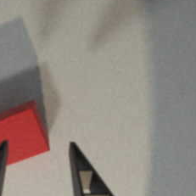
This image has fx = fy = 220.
> What depth does the camera see the block at (15, 131) at? Roughly is fine.
about 17 cm
> Is it the case that pixel (43, 86) lies farther from the camera than pixel (172, 171)?
no
> From the viewpoint of this shot, is pixel (194, 41) under 30 cm away?
yes
